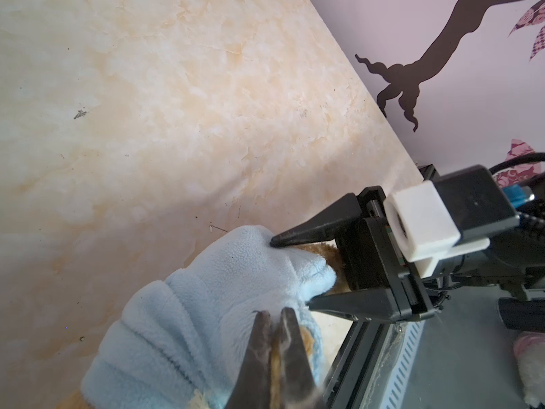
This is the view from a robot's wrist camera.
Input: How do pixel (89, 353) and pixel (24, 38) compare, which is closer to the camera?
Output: pixel (89, 353)
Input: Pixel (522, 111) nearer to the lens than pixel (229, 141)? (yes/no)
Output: no
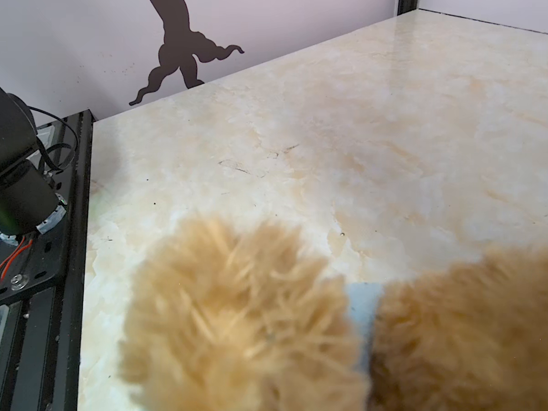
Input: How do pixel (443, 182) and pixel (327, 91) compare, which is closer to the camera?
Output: pixel (443, 182)
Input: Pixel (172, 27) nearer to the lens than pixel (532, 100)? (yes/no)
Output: no
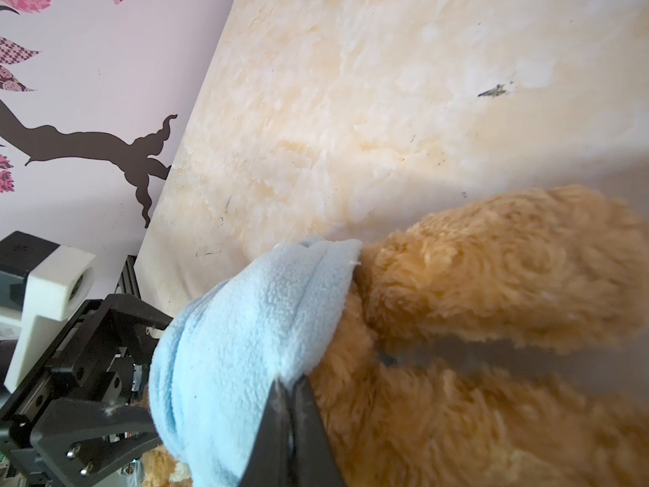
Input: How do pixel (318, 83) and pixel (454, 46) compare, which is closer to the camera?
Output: pixel (454, 46)
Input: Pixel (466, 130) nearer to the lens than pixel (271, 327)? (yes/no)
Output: no
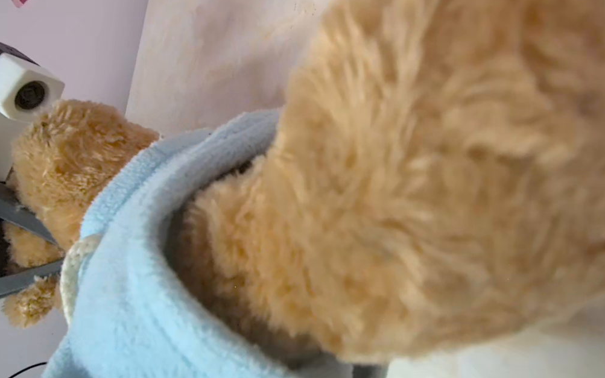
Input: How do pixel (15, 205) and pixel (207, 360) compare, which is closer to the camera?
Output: pixel (207, 360)
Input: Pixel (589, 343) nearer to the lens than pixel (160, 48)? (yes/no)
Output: yes
